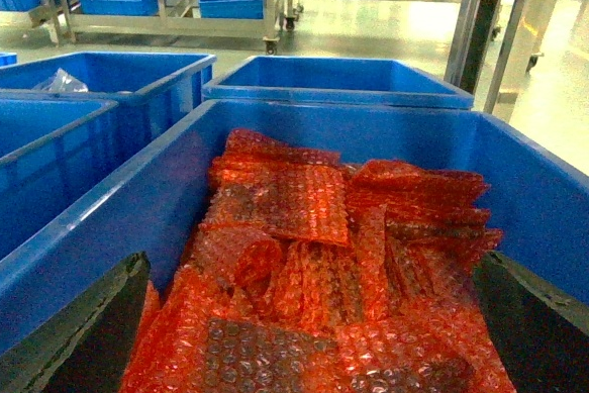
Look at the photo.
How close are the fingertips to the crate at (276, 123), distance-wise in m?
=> Approx. 0.433 metres
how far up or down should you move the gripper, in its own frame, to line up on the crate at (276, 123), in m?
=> 0.139 metres down
